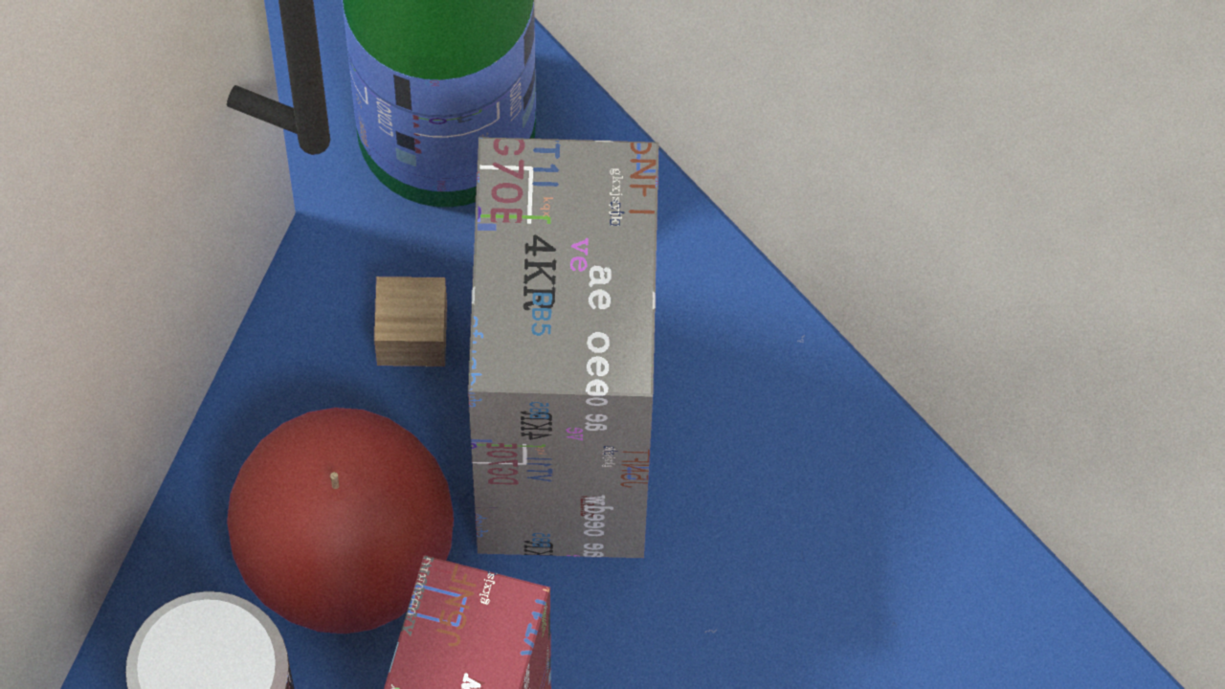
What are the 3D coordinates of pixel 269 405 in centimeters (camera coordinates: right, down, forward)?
(-12.6, 2.2, 156.0)

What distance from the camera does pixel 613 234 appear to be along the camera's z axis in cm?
140.6

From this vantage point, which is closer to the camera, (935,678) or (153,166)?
(153,166)

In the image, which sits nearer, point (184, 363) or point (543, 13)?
point (184, 363)

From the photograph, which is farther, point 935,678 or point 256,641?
point 935,678

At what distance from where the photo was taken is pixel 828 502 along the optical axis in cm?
154.8

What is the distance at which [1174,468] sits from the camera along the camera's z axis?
2.30 metres

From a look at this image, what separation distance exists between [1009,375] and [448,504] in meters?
0.87

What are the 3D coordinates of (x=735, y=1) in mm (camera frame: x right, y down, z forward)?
(70, -195, 2403)

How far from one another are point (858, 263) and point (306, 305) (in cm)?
81.0

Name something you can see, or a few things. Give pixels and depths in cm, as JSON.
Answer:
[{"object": "block", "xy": [411, 322], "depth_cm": 154.5}]

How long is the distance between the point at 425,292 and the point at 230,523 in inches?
4.71

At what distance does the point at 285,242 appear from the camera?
1.58 m

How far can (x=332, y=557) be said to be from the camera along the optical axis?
146.7cm

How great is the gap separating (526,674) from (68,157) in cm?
22.0

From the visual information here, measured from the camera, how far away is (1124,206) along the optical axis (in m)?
2.36

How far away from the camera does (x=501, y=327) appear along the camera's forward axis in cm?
139.3

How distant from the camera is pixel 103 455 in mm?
1446
